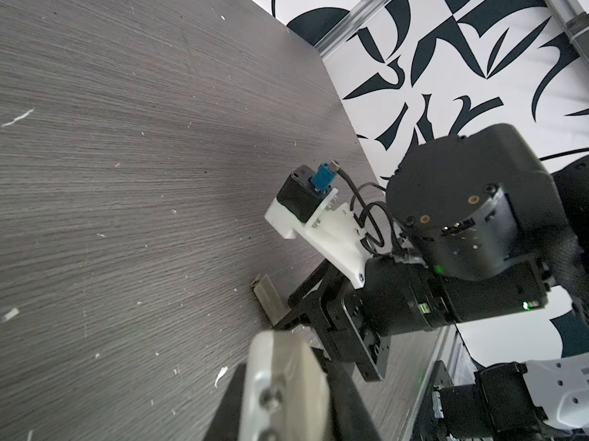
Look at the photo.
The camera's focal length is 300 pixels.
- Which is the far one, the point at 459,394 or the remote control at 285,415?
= point at 459,394
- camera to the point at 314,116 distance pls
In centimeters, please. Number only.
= 59.4
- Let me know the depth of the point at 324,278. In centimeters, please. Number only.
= 24.7
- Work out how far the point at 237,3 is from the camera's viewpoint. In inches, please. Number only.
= 20.5
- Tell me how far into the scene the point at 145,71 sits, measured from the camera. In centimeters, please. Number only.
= 29.0
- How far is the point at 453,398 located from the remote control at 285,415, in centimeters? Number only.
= 51.1
